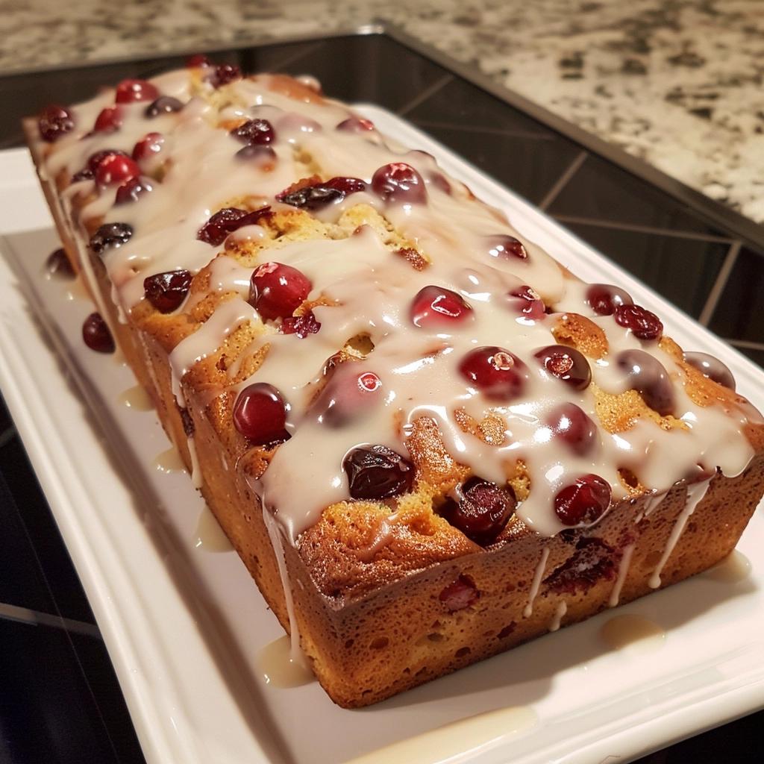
Q: Seen from the camera, which is farther off, pixel (x=467, y=406) or pixel (x=130, y=277)? Answer in a sentence.
A: That's pixel (x=130, y=277).
Q: Which is nearer in depth, the red cranberry at (x=480, y=509) or pixel (x=284, y=248)? Tell me briefly.
A: The red cranberry at (x=480, y=509), it seems.
Q: Estimate the camera's range to pixel (x=670, y=571). Tell me briefly.
A: 0.282 m, roughly.
Q: Using depth, how far is pixel (x=467, y=406) from the red cranberry at (x=480, y=509)? Answer in a sentence.
A: It's about 0.021 m.
Q: distance pixel (x=670, y=571) and pixel (x=284, y=248)
Tell me briefly.
A: About 0.116 m, straight-line.
